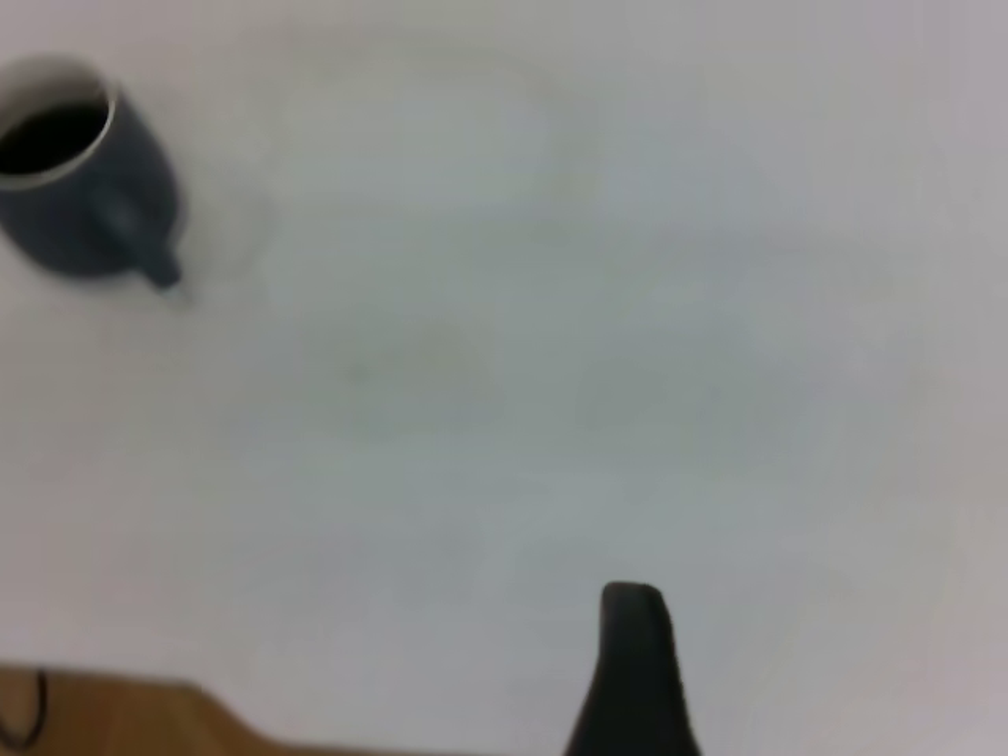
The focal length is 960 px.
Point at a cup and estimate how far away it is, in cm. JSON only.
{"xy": [88, 188], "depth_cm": 45.9}
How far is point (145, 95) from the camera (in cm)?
58.0
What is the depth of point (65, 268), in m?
0.501
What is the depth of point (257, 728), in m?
0.437
